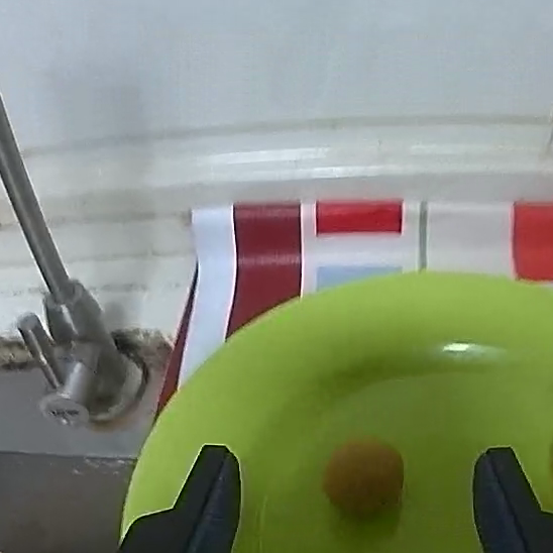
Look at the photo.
Is a finger opening of 1 cm wide enough for the small brown fruit located at 363,478?
=> nope
Toward which side of the image, left or right, must the small brown fruit located at 363,478 move to be horizontally centred?
=> left
